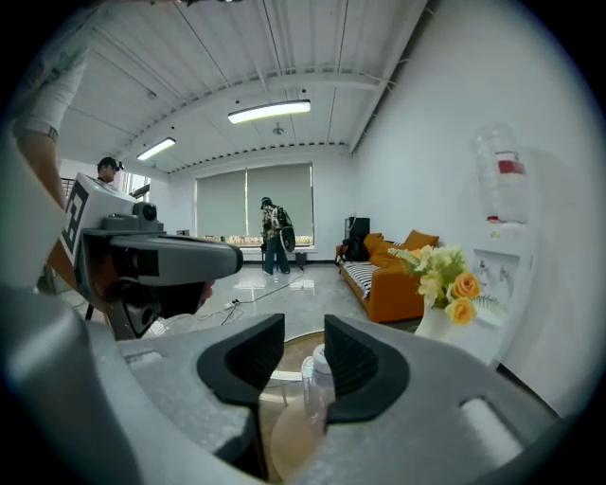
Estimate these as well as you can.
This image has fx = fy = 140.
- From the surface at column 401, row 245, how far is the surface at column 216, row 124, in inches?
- Straight line: 141.4 in.
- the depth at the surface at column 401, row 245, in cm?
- The surface at column 401, row 245 sits about 141.6 cm away.
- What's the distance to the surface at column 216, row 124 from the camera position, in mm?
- 1957 mm.
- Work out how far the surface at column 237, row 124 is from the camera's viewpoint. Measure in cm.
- It's roughly 210.3 cm from the lens.
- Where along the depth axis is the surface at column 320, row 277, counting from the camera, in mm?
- Its depth is about 2502 mm.
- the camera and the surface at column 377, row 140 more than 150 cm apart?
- Yes.
